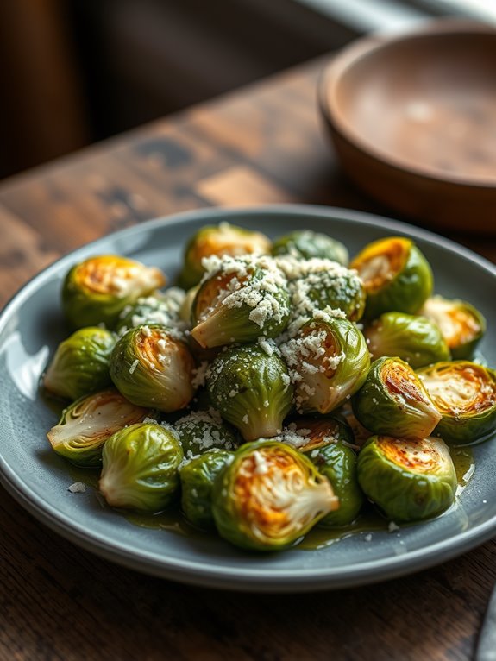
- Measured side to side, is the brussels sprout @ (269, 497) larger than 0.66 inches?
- Yes
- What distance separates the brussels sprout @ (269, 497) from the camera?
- 16 inches
